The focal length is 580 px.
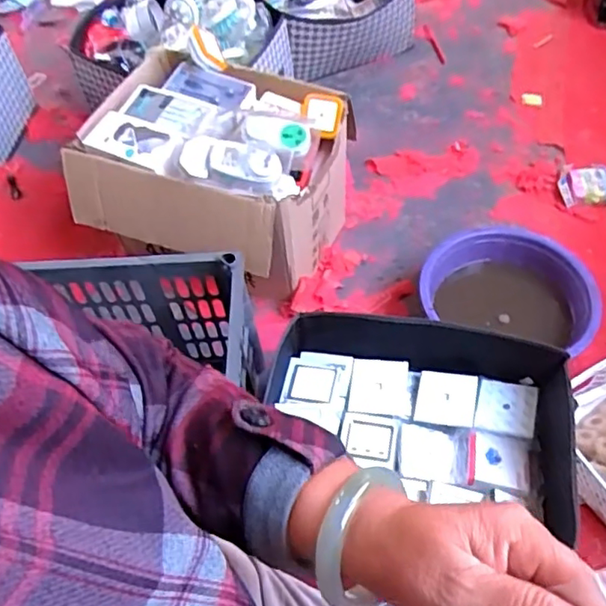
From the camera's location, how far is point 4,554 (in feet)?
0.604

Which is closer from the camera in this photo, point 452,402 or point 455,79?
point 452,402

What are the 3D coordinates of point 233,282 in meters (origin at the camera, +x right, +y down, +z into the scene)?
(-0.096, -0.025, 0.827)

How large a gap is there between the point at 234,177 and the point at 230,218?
0.065 metres

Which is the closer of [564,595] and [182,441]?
[564,595]

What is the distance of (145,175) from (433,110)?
32.89 inches

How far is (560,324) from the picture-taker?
96.3 centimetres

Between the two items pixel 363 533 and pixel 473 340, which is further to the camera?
pixel 473 340

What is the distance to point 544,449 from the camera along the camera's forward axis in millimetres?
799

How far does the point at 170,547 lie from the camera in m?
0.234

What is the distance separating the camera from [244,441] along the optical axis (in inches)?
12.32

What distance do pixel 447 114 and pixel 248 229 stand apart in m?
0.800

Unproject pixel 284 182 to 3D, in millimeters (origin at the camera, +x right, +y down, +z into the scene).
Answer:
(-27, -186, 956)

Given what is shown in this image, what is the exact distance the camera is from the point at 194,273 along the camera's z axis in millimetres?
858

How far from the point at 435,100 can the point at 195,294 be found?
3.119 ft

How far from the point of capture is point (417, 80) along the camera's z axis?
1.567 meters

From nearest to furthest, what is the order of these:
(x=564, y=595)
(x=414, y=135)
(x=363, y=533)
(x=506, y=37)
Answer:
1. (x=564, y=595)
2. (x=363, y=533)
3. (x=414, y=135)
4. (x=506, y=37)

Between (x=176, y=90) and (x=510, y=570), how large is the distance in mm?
1029

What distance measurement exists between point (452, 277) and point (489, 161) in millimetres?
391

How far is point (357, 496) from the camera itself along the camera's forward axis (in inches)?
11.00

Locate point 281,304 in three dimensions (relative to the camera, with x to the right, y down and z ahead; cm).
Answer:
(-3.9, 0.7, 109.6)

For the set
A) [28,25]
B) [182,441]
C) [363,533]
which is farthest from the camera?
[28,25]

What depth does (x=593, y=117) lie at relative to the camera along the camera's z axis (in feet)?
4.400
